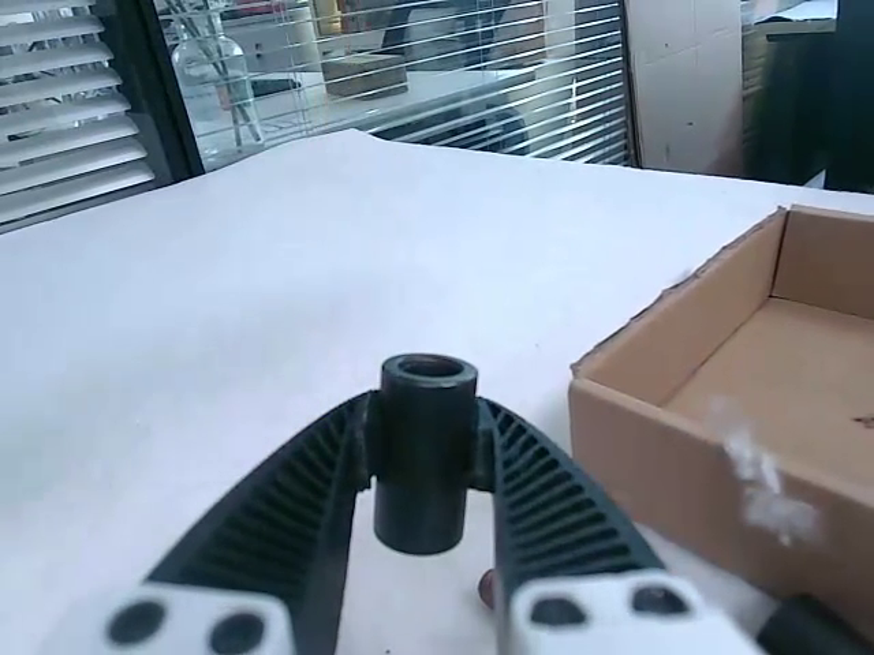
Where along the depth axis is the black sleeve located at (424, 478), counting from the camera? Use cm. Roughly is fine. approximately 11 centimetres
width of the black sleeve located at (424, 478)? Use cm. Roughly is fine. approximately 2 centimetres
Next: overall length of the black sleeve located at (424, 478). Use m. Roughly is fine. approximately 0.04 metres
